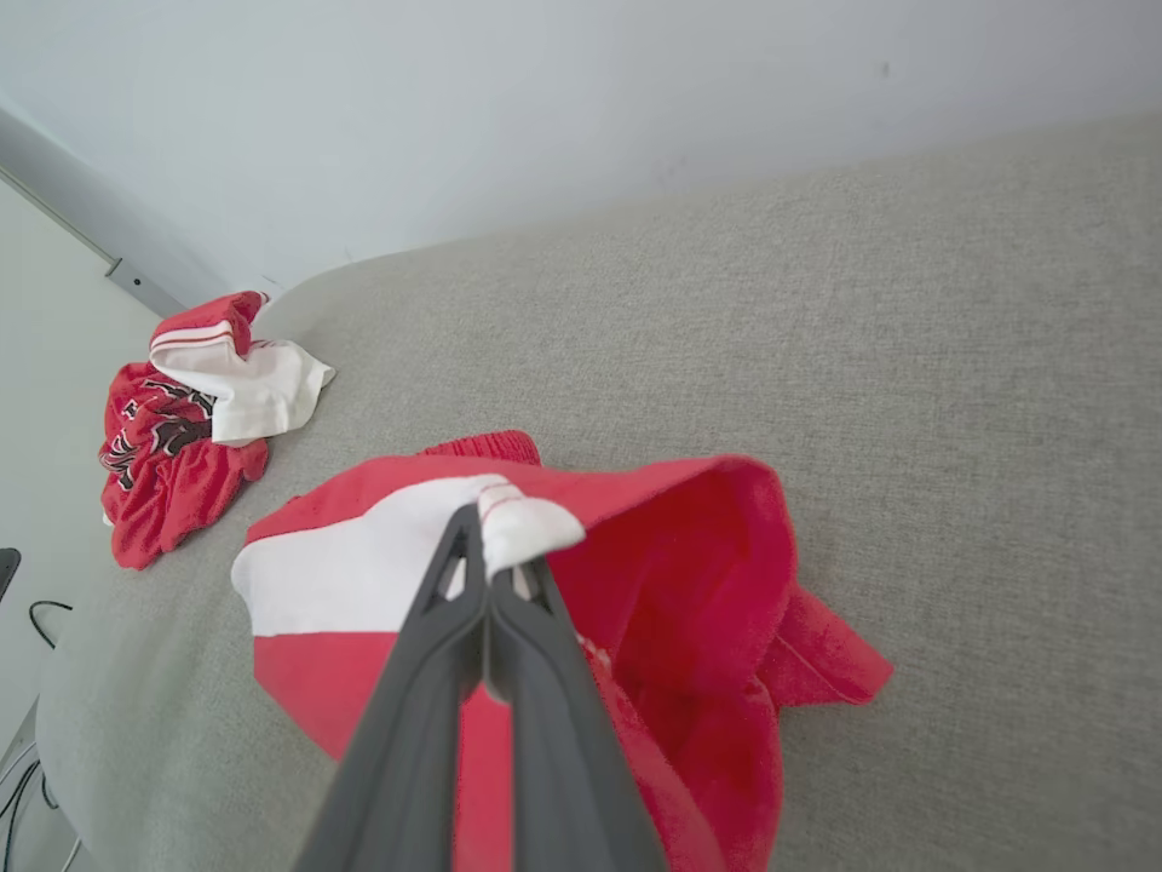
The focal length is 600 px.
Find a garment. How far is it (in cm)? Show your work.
Pixel: (262, 377)
Edges: (196, 308), (292, 429)
Apparent span = √((292 - 196)² + (429 - 308)²) = 154 px
Actual span ≈ 10.5 cm
Distance from the camera = focal length × actual span / apparent span = 600 × 10.5 / 154 = 40.9 cm
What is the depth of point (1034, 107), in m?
0.429
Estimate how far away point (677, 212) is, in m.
0.342
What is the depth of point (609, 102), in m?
0.573
